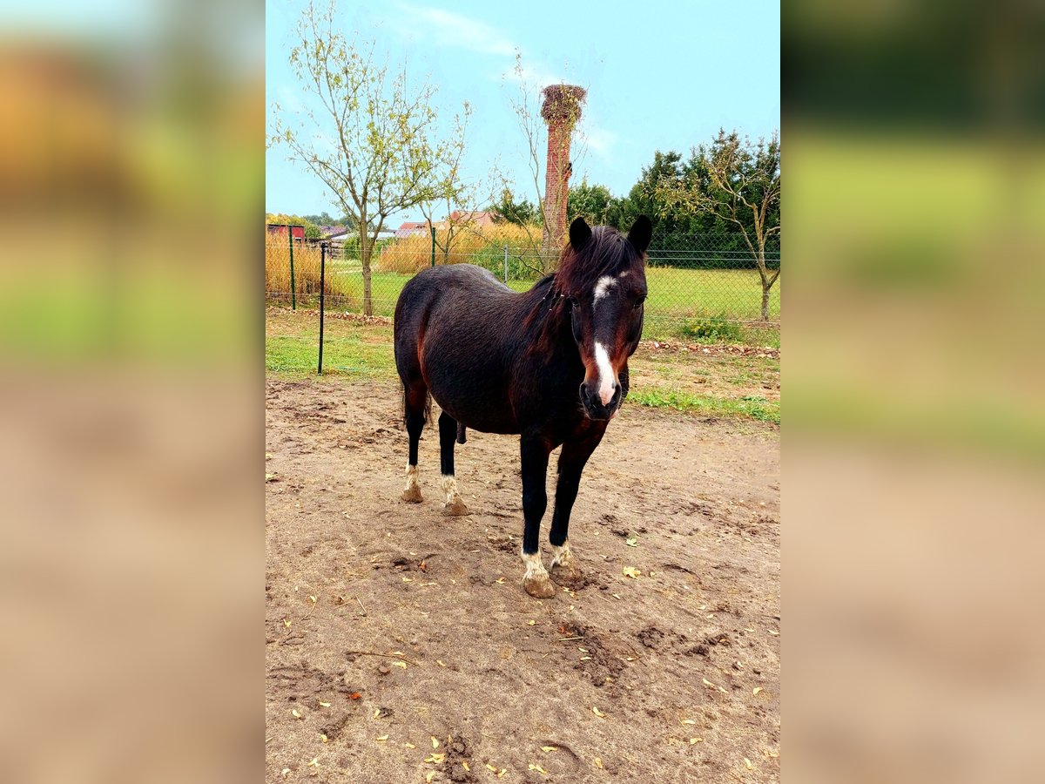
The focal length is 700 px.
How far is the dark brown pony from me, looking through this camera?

Looks like 2.62 m.

